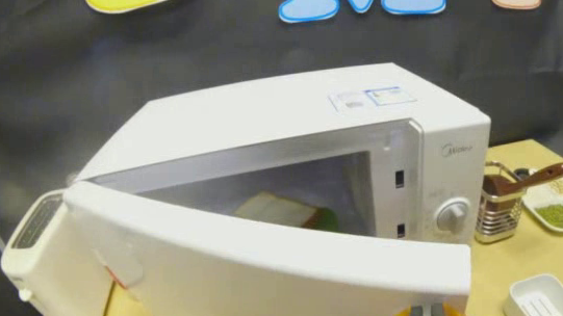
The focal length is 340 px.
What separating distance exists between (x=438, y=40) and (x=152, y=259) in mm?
704

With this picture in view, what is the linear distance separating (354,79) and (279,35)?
0.815 ft

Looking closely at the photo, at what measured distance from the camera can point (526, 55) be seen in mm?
629

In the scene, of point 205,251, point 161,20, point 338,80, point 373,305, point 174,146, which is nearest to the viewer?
point 373,305

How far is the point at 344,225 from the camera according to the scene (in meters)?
0.474

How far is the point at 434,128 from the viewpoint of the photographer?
28.0 cm

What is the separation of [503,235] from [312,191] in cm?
31.9

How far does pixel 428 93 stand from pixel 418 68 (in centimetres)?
35.1

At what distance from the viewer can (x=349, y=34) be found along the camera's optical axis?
24.63 inches

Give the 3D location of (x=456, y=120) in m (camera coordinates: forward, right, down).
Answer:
(0.280, 0.163, -0.042)

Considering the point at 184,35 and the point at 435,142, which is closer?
the point at 435,142

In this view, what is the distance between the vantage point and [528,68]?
63.6 cm

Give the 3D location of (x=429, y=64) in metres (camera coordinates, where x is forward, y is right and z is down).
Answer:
(0.653, 0.311, -0.239)

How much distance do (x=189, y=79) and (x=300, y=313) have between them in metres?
0.556

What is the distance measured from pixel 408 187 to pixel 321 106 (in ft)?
0.461

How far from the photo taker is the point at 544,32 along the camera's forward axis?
60.3 cm

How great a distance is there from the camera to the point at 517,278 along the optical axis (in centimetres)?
36.1

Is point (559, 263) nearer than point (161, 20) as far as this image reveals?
Yes

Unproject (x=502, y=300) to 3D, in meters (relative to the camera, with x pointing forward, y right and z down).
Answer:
(0.335, 0.274, 0.228)

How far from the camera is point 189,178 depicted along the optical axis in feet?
1.046

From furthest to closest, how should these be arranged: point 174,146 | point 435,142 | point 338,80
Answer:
point 338,80 → point 174,146 → point 435,142

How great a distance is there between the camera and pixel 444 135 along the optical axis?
28.2 cm
